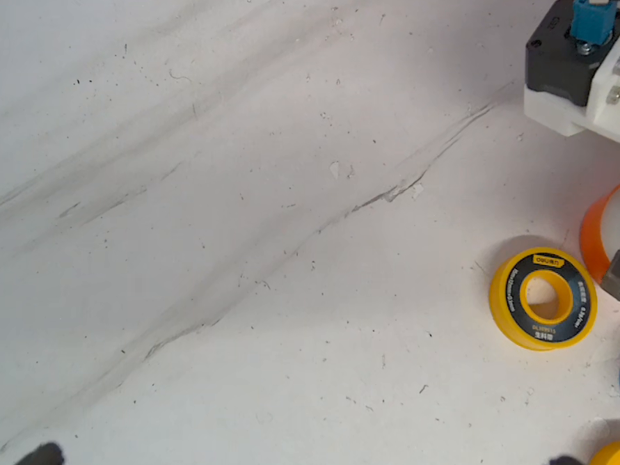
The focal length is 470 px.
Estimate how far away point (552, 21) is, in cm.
21.0
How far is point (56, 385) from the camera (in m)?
0.288
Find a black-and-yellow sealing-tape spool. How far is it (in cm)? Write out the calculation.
Location: (543, 329)
Endpoints: (490, 308), (595, 290)
Span in pixels = sqrt((595 - 490)^2 + (308 - 290)^2) = 107 px
Actual span ≈ 5.9 cm
Depth = focal length * actual span / span in pixels = 470 * 5.9 / 107 = 25.9 cm
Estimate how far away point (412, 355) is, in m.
0.281
